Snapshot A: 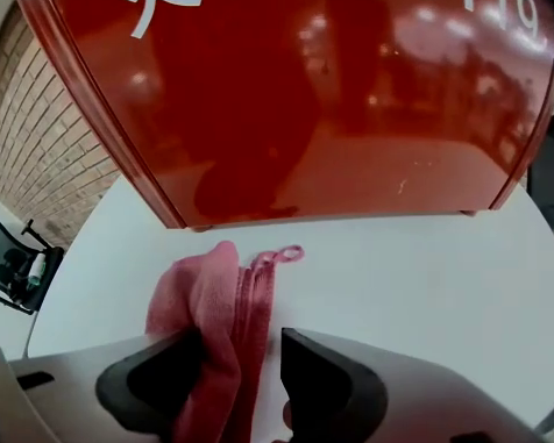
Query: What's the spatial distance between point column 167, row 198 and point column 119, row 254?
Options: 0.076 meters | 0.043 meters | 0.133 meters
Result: 0.133 meters
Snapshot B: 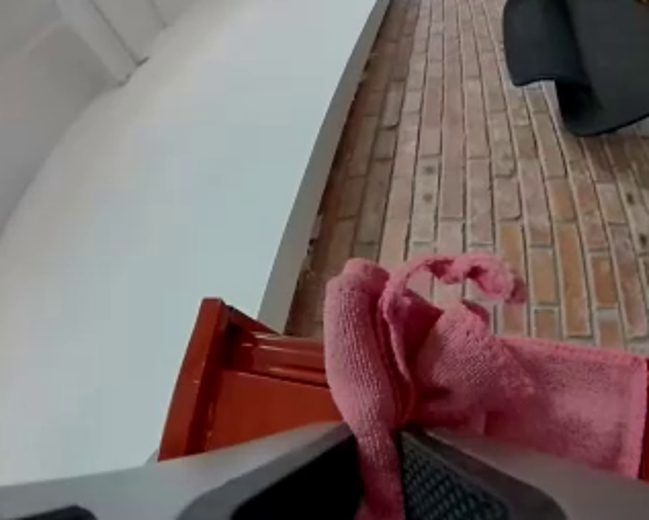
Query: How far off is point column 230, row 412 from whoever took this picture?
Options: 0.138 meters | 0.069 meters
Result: 0.138 meters
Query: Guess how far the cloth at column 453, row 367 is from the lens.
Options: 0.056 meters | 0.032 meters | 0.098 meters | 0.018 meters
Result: 0.098 meters
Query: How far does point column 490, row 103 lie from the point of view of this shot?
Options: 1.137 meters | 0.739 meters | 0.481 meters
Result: 0.739 meters
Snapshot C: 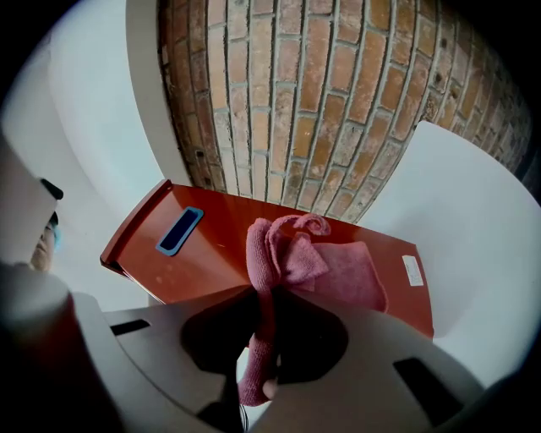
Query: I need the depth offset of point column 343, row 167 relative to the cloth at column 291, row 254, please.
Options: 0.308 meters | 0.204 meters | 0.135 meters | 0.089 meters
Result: 0.204 meters
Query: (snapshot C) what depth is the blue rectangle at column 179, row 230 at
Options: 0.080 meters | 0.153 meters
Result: 0.153 meters
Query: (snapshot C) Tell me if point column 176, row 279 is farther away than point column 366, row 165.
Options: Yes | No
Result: No
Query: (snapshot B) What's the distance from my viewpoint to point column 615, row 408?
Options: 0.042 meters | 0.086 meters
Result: 0.086 meters
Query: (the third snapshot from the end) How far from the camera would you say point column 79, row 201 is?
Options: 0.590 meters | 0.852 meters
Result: 0.590 meters
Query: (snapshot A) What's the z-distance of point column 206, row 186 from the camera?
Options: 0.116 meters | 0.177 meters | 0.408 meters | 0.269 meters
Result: 0.116 meters
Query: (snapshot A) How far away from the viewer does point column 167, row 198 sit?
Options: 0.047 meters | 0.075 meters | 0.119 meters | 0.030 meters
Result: 0.119 meters
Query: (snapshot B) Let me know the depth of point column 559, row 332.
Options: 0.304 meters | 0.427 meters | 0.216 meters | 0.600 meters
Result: 0.427 meters
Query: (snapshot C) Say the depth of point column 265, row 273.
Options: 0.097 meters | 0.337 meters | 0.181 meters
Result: 0.097 meters
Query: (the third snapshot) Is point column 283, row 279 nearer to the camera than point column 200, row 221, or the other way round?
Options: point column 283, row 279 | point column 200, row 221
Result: point column 283, row 279
